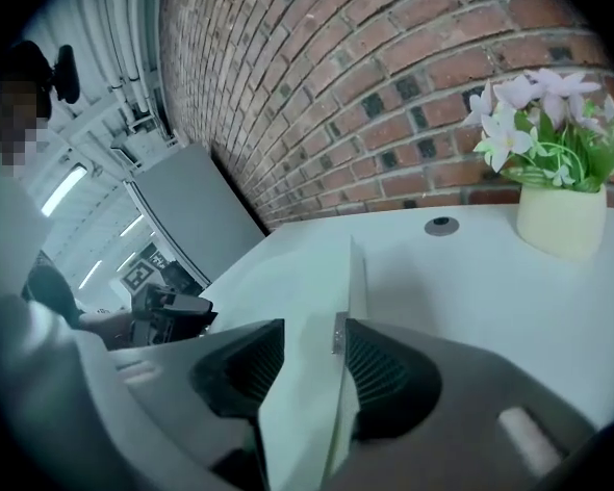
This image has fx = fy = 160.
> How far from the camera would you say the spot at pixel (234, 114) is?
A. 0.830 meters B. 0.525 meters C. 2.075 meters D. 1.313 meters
B
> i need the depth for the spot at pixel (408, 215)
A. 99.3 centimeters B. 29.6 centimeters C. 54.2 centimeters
B
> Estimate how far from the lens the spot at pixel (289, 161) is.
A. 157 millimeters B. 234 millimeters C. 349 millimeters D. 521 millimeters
D
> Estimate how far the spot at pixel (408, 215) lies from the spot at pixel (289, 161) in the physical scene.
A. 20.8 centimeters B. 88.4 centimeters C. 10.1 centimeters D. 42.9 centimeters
D
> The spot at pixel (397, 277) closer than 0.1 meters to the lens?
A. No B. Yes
A
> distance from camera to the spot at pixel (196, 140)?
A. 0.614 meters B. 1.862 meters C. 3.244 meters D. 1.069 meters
D
